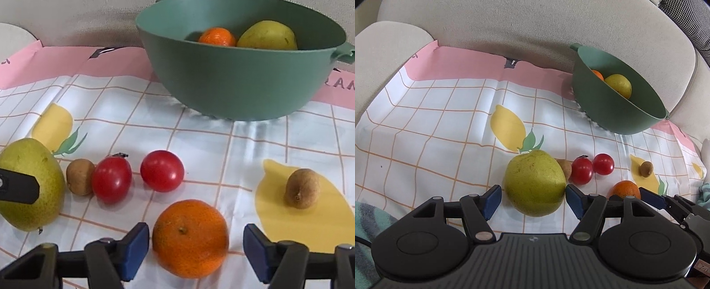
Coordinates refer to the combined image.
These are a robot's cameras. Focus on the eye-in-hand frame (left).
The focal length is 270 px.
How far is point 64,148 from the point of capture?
0.244m

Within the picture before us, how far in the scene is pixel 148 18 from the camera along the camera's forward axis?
25.1 cm

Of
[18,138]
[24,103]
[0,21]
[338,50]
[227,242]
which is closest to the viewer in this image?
[227,242]

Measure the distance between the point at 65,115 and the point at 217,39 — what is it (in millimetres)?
183

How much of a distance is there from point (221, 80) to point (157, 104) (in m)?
0.101

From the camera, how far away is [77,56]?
0.372 meters

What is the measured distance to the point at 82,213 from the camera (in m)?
0.196

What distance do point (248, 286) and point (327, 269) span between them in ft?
0.287

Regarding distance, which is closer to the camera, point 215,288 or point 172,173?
point 215,288

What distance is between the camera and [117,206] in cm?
19.8

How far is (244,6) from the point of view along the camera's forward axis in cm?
29.4

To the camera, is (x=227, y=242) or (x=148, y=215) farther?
(x=148, y=215)

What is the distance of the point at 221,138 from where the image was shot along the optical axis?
0.735 feet

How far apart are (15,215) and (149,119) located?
0.479 feet

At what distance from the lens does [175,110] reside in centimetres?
25.8

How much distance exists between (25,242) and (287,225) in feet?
0.666

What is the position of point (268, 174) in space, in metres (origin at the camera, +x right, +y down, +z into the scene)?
(0.069, 0.022, 0.195)

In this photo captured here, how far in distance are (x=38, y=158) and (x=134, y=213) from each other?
82mm

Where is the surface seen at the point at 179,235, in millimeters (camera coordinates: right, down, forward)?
(1, 49, 140)

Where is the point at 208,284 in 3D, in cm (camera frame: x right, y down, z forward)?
(1.8, 8.6, 15.1)

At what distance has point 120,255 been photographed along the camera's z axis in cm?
9.4

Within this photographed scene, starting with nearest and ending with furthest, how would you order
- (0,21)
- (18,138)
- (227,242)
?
1. (227,242)
2. (18,138)
3. (0,21)

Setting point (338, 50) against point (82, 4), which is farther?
point (82, 4)
